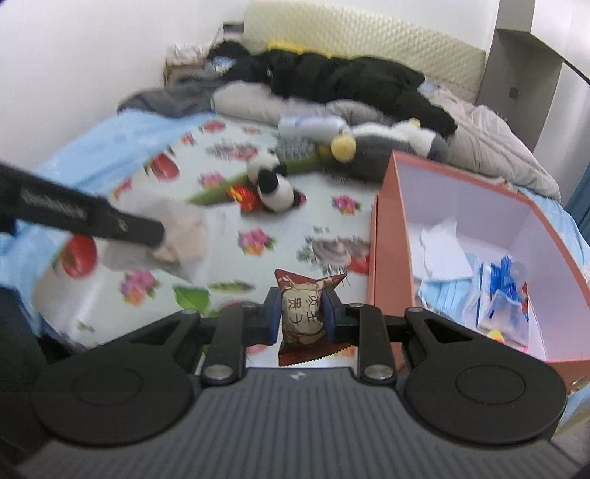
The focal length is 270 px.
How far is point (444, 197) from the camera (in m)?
0.421
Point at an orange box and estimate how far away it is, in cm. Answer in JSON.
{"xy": [498, 221], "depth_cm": 41.4}
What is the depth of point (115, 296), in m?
0.274
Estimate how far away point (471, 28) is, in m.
1.334
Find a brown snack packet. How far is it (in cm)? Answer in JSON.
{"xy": [304, 343], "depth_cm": 12.3}
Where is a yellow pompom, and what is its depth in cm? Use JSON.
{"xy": [343, 147], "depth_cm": 48.2}
